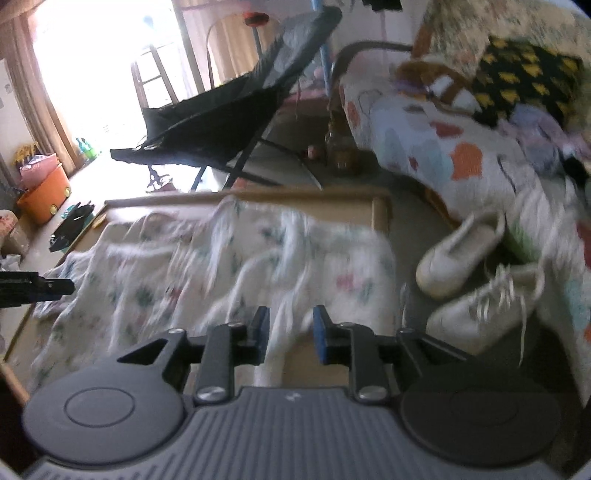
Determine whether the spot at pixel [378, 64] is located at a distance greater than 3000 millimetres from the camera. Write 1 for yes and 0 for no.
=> 0
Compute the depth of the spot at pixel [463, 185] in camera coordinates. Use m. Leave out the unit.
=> 0.497
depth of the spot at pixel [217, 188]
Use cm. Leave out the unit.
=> 128.8
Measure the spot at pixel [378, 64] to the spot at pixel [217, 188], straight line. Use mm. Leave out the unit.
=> 1302
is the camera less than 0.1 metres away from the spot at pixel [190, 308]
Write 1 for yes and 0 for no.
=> 0
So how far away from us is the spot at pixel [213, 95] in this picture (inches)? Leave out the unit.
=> 39.7
